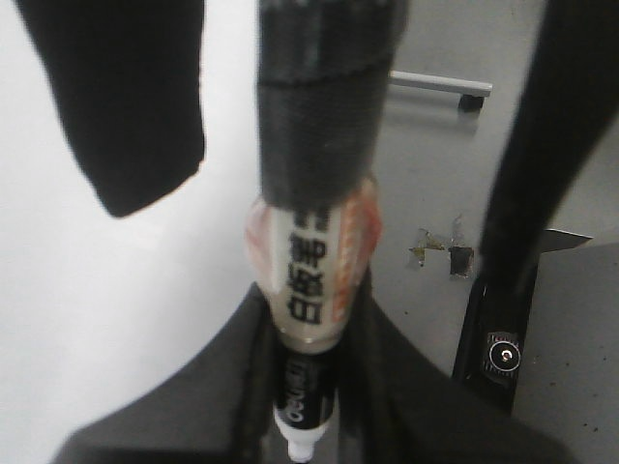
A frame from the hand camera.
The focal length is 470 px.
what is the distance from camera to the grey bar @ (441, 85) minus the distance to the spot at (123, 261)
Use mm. 856
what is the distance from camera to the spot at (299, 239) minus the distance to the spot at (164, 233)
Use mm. -256
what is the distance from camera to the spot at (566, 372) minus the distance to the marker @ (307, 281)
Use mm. 573
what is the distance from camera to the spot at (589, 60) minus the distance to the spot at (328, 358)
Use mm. 28
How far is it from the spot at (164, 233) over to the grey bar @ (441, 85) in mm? 999
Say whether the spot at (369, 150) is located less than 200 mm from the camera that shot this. Yes.
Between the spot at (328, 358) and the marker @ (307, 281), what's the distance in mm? 23
